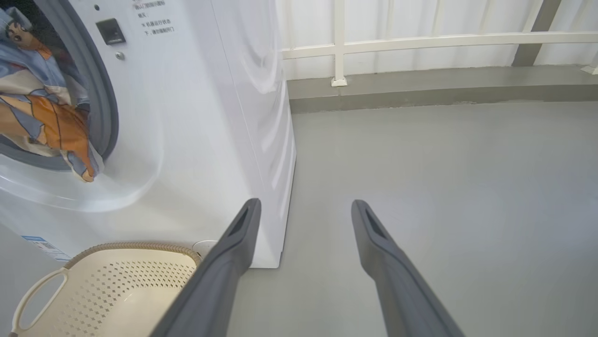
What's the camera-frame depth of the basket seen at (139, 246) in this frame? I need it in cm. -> 41 cm
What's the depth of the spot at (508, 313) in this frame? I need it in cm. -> 37 cm
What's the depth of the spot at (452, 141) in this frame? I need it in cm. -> 75 cm
